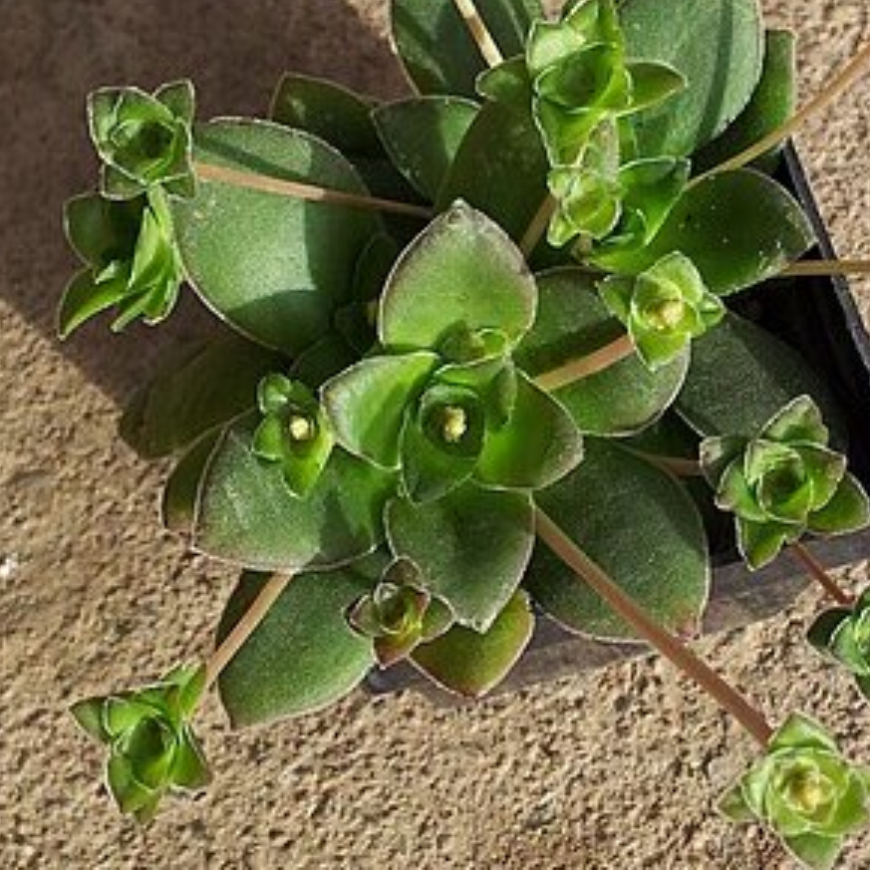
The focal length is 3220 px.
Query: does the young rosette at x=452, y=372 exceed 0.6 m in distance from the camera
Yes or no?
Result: no
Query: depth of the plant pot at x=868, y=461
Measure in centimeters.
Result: 48.5 cm
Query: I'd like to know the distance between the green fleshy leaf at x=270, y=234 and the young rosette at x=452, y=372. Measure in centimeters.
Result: 4.1 cm
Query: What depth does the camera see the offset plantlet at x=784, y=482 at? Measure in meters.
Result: 0.422 m
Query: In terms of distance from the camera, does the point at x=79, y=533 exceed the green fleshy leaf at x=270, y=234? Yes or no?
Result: yes
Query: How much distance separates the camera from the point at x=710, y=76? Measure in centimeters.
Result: 47.0 cm
